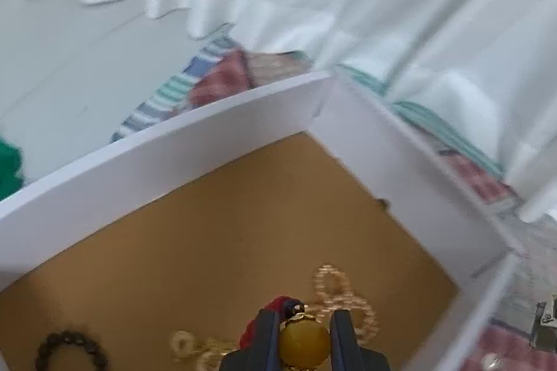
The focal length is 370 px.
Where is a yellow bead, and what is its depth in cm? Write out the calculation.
Location: (303, 340)
Edges: (304, 318), (304, 370)
Span in pixels = 370 - 318 = 52 px
Actual span ≈ 1.7 cm
Distance from the camera = focal length * actual span / span in pixels = 370 * 1.7 / 52 = 12.1 cm
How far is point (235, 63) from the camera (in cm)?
50.1
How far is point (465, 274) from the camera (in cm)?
41.3
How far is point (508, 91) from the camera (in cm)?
51.6
